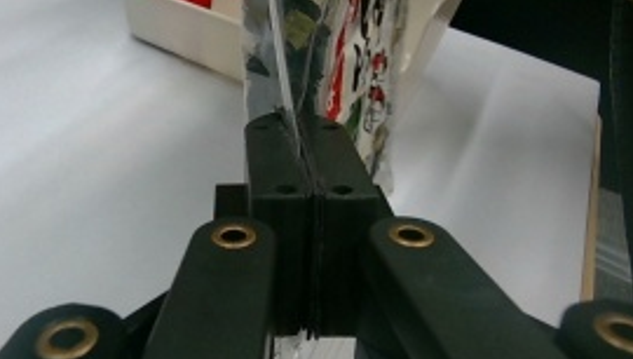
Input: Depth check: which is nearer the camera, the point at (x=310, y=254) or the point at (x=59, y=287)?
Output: the point at (x=310, y=254)
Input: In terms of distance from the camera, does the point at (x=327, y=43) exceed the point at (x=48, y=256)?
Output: no
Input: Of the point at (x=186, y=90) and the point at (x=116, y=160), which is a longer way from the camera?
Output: the point at (x=186, y=90)
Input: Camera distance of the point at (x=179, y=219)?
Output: 26.3 centimeters
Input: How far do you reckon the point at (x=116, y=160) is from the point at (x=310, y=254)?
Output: 22.6 centimeters
